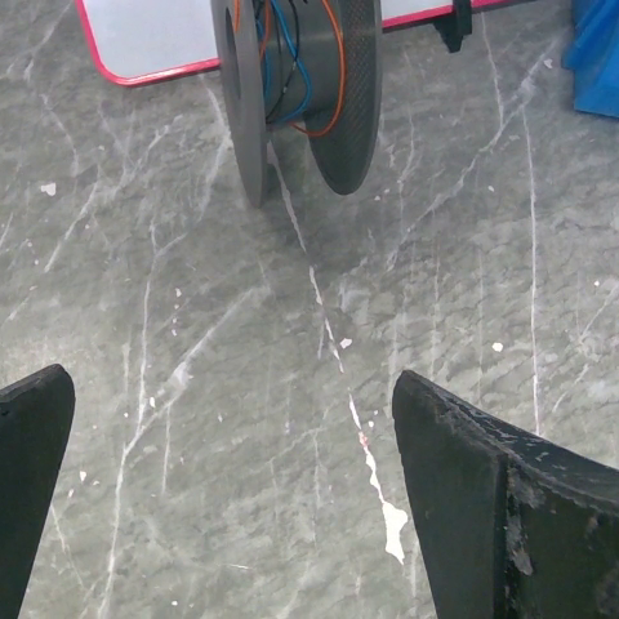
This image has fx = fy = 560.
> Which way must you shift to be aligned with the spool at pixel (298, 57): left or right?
Right, no doubt.
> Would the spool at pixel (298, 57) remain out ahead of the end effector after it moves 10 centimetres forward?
yes
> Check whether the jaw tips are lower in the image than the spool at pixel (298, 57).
Yes.
